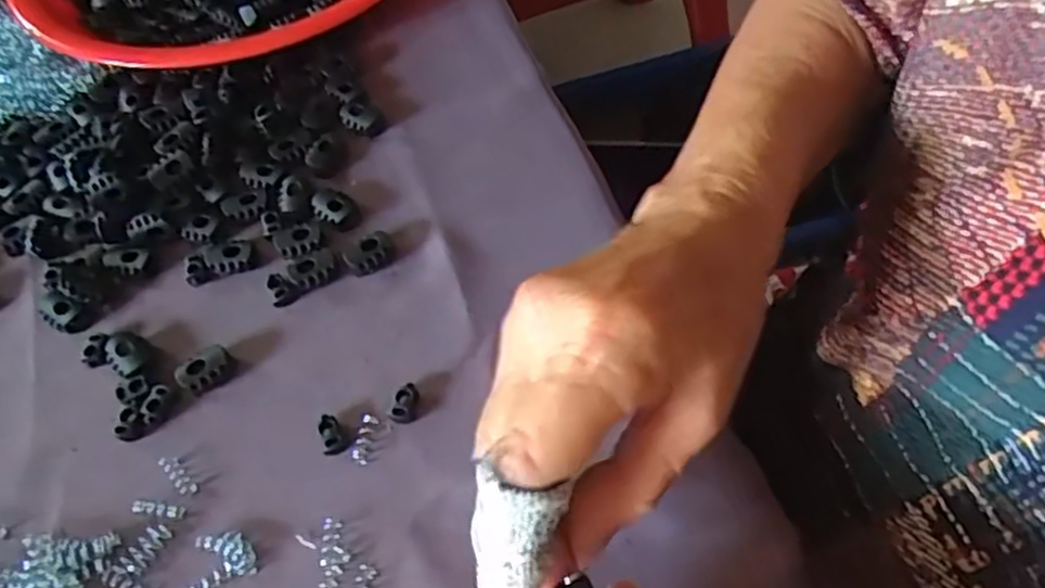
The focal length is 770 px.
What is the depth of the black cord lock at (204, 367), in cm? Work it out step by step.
Edges: (180, 386), (232, 356)
True span ≈ 2.5 cm
Apparent span = √((232 − 180)² + (386 − 356)²) = 60 px
Distance from the camera = focal length × true span ÷ apparent span = 770 × 2.5 ÷ 60 = 32.1 cm
